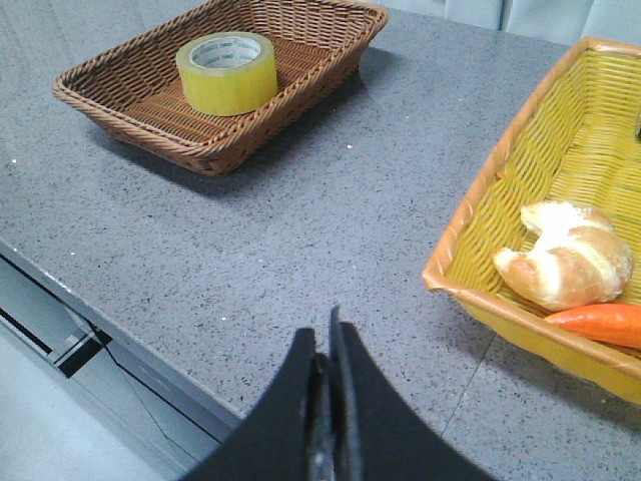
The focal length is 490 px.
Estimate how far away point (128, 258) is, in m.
0.432
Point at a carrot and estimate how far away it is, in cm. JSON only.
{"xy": [608, 323], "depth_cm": 31.4}
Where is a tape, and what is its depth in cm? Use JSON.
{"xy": [245, 67], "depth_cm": 53.1}
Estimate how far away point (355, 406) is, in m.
0.079
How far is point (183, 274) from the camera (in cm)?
41.5
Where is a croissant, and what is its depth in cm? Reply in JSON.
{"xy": [577, 265], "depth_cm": 32.5}
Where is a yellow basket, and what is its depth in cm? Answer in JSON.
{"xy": [571, 145], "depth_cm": 48.9}
